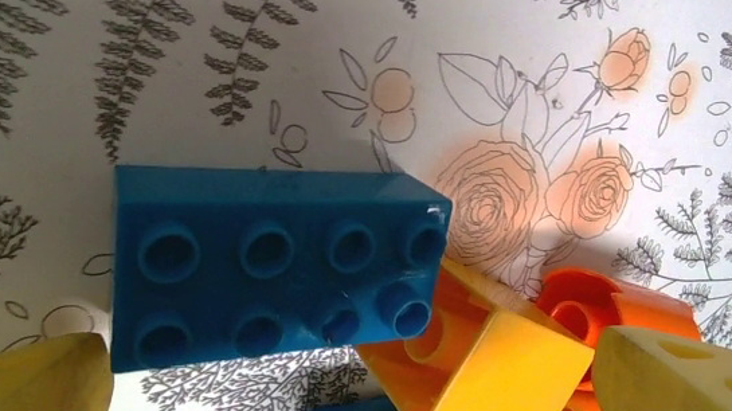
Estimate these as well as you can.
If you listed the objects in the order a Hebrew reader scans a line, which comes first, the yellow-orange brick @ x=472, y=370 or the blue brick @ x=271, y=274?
The yellow-orange brick
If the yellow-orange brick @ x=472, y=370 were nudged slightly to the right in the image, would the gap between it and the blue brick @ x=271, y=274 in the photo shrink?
No
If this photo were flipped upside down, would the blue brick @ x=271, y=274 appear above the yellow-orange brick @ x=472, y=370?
No
